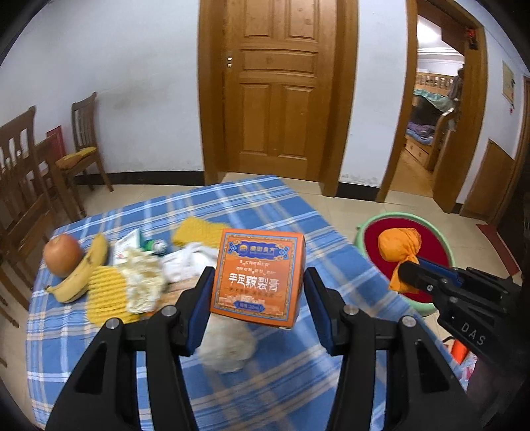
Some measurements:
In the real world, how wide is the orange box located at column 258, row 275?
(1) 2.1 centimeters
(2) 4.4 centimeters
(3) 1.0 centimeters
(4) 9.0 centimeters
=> (2)
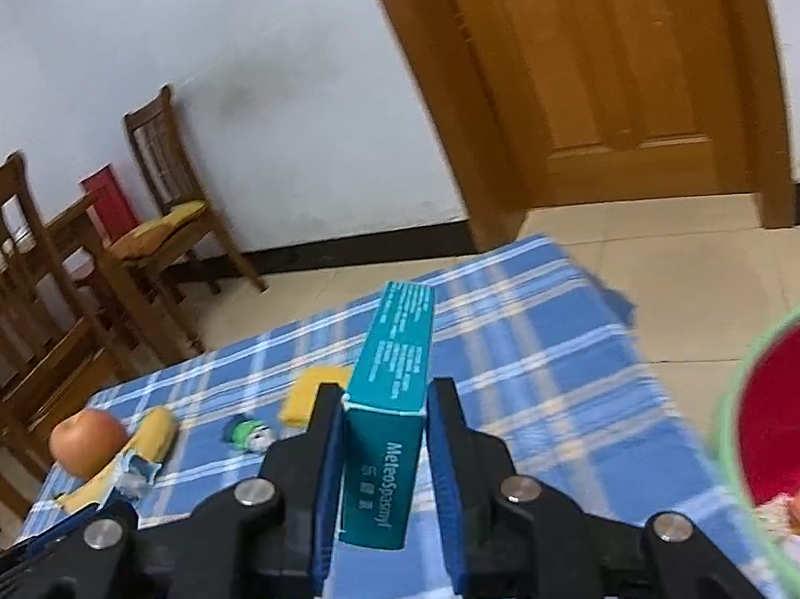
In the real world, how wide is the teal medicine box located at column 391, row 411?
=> 1.8 centimeters
